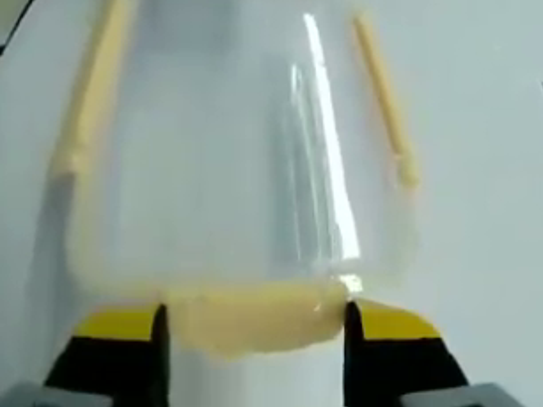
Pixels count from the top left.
How far apart are point (492,368) and point (345,189) in real space, point to point? I need it in meters. Round it. Tell me briefly. About 0.17 metres apart.
Which has more distance from the camera: point (251,333) or point (78,299)? Tell me briefly. The farther one is point (78,299).
Find the depth of point (403,235). I need it in meters. Round it. Tell me briefly. 0.24 metres.
depth check: point (345,189) vs point (39,317), which is farther
Tell me briefly. Point (345,189) is more distant.
I need the actual distance from point (336,370) to point (403,235), not the on-screen one. I need it in meters. Round it. Tell me briefly. About 0.10 metres apart.
Say the depth of point (492,368). I need it in meters. Round it. Tell me briefly. Point (492,368) sits about 0.21 metres away.
So how far away from us is point (336,370) in this picture? I need it in meters. Round it. Tell me briefly. Depth: 0.19 metres.
What is the distance between point (39,317) and point (251,333), measured point to point? I need it in meters. Round it. Tell me briefly. My estimate is 0.13 metres.
